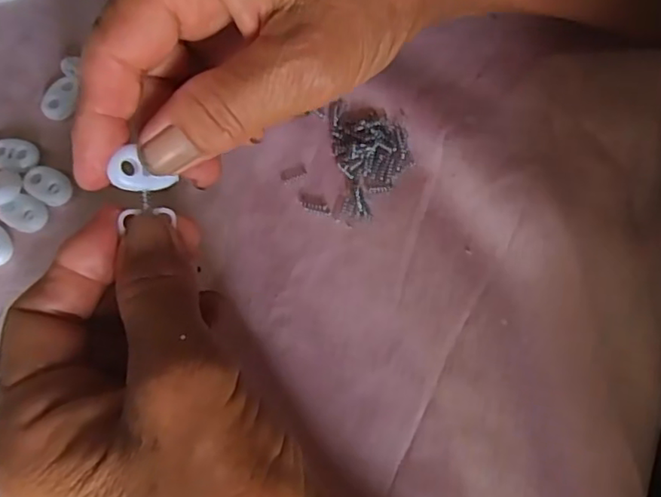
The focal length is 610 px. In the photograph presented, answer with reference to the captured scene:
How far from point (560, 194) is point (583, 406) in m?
0.083

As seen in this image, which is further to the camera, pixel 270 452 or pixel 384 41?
pixel 384 41

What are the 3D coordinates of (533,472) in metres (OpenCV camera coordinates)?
(0.072, 0.079, 0.214)

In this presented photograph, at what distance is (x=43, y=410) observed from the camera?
0.164m

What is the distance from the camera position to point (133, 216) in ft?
0.648

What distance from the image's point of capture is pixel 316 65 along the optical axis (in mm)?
182

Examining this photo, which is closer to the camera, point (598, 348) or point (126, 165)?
point (126, 165)

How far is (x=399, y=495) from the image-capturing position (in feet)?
0.737

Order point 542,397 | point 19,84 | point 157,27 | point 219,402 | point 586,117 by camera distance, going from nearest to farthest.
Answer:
point 219,402, point 157,27, point 542,397, point 586,117, point 19,84

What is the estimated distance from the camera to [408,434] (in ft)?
0.756

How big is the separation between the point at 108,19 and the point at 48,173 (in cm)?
11.6

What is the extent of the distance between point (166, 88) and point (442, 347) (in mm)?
139

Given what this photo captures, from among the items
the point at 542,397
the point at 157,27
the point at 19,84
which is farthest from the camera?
the point at 19,84

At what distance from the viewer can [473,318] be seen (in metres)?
0.238

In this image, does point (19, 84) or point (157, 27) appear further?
point (19, 84)

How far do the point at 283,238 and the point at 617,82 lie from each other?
16.9 centimetres

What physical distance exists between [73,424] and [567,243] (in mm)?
185

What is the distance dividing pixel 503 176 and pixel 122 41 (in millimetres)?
156

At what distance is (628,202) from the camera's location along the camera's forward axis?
9.64 inches

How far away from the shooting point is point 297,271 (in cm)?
25.4

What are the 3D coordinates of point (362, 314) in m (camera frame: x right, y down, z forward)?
(0.013, 0.026, 0.246)

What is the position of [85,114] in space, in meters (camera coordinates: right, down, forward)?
(-0.074, -0.041, 0.185)

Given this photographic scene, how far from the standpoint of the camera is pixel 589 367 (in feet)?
0.742
